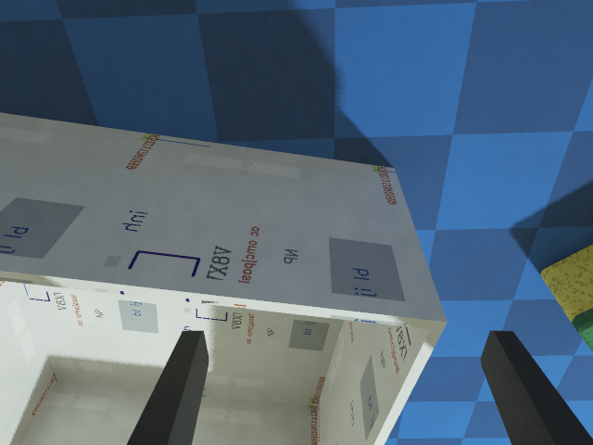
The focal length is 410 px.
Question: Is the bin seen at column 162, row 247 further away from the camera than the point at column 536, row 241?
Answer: no

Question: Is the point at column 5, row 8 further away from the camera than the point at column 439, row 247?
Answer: no

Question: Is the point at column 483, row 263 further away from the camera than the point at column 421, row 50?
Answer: yes

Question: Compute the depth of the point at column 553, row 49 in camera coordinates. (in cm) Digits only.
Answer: 11.5

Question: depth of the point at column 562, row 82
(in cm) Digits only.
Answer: 12.0

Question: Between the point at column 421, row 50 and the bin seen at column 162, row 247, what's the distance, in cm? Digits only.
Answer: 8.8

